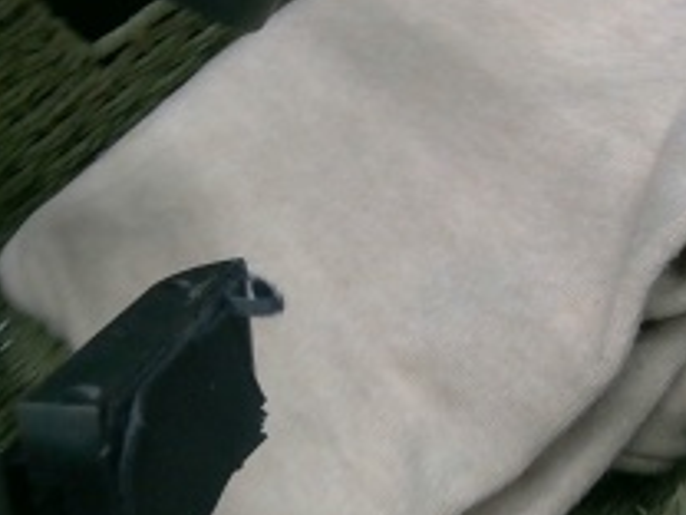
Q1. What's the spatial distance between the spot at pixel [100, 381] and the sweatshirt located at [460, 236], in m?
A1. Close to 0.160 m.

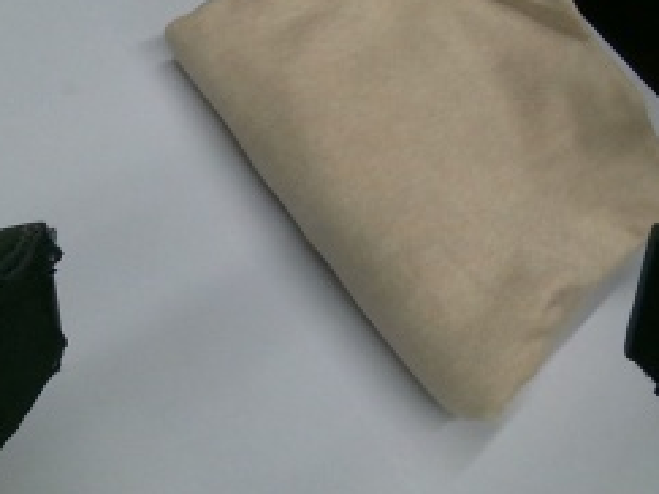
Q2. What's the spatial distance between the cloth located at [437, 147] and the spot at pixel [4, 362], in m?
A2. Close to 0.248 m.

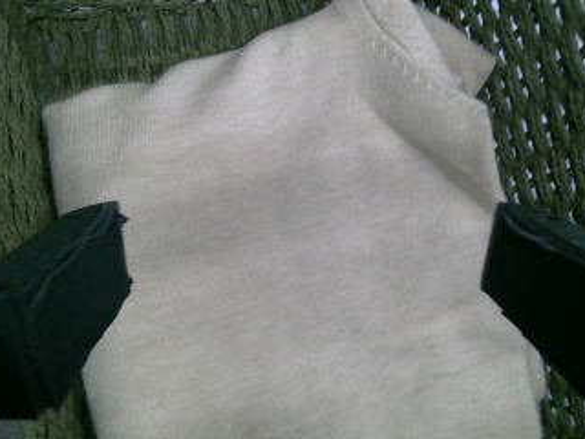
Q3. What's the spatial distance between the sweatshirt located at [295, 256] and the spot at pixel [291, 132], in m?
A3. Close to 0.063 m.

